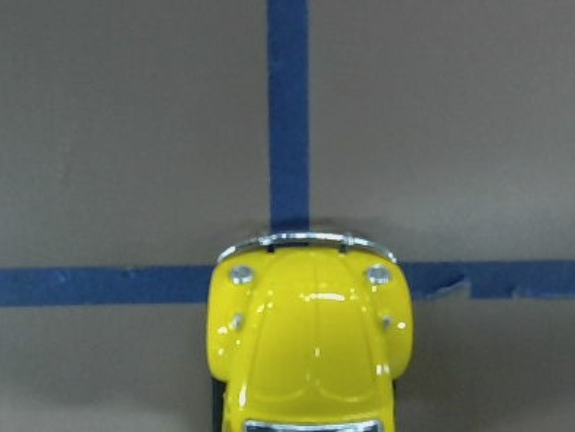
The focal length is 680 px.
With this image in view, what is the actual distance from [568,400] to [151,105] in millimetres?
130

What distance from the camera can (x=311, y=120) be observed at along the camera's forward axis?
0.164m

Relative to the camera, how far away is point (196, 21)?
15.9cm

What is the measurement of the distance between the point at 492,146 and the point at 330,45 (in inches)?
1.84

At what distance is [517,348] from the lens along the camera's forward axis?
0.175m

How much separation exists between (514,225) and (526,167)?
0.58 inches

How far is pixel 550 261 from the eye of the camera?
0.173 meters

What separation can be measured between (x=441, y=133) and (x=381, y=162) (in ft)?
0.053

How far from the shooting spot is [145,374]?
16.8cm

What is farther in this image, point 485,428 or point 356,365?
point 485,428

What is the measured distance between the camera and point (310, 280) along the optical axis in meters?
0.145

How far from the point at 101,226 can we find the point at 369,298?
0.067 m

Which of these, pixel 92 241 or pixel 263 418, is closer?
pixel 263 418

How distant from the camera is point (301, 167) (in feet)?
0.541

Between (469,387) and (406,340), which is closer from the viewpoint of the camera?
(406,340)

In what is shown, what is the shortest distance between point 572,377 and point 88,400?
12.5 cm

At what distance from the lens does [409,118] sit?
16.5 centimetres

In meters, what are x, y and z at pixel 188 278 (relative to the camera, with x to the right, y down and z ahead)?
(-0.024, 0.015, 0.166)

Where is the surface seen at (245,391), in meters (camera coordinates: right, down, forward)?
(-0.009, 0.037, 0.140)

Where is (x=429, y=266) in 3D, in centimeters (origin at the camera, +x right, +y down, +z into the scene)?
(3.6, 1.3, 17.0)

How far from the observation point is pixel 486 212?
0.557 feet
